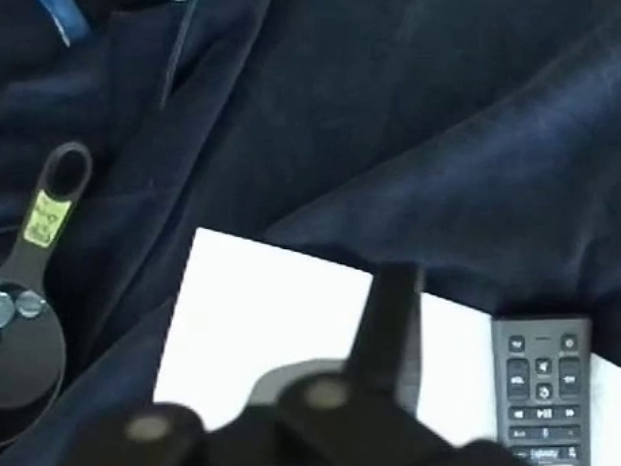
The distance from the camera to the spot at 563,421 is 49 cm.
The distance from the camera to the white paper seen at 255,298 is 54 cm.
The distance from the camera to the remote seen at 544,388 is 49 cm.
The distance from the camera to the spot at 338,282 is 53 cm.
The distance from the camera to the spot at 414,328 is 15 cm.
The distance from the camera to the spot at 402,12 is 53 cm.
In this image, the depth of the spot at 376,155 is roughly 53 cm.
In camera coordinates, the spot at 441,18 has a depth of 52 cm.
